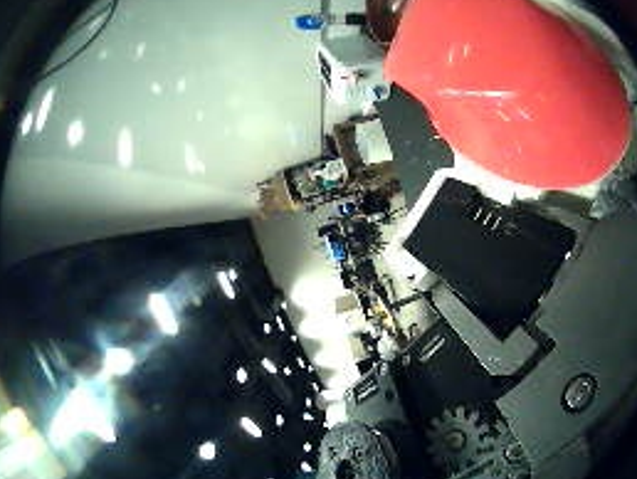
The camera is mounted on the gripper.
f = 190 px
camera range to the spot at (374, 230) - 4.42 meters.
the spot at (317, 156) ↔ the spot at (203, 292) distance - 3.85 meters.
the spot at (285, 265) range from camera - 6.72 meters.
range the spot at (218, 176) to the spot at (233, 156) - 0.45 meters.
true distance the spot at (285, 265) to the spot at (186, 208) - 4.34 meters.
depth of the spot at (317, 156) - 2.16 meters.
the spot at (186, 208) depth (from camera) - 2.74 meters.
